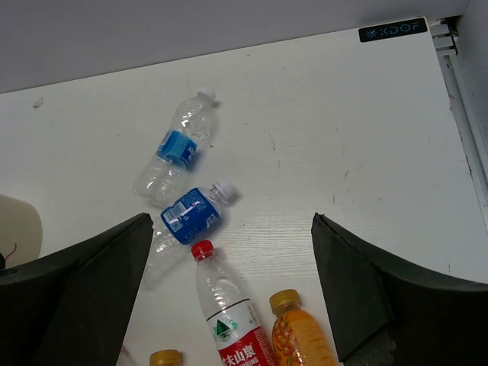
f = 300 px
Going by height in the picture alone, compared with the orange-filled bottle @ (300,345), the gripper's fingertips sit higher.
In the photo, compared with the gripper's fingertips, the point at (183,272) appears lower.
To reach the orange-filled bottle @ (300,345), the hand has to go right.
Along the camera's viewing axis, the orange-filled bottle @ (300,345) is 0.335 metres out.
